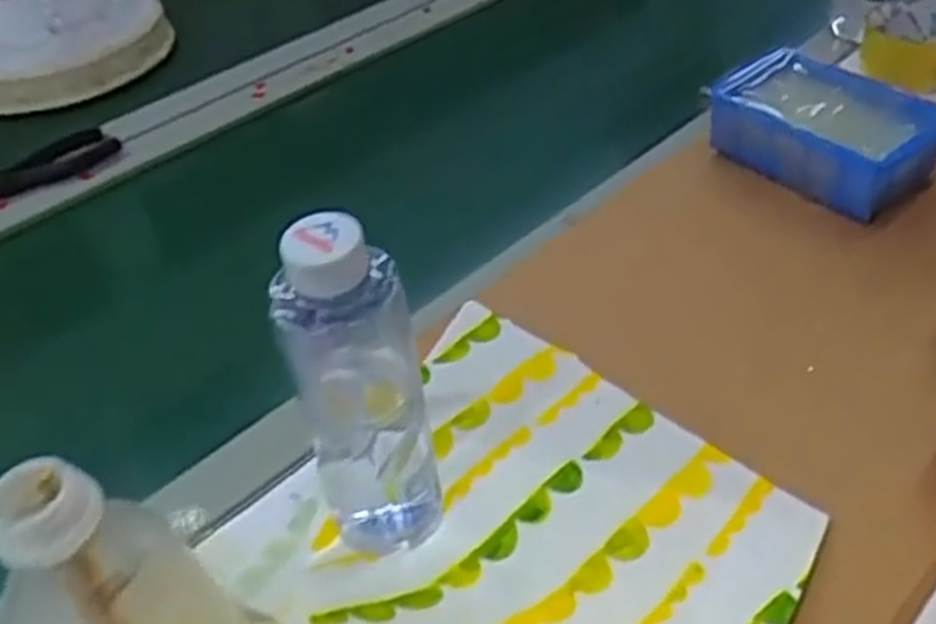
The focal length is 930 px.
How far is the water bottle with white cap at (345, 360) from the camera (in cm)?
41.5
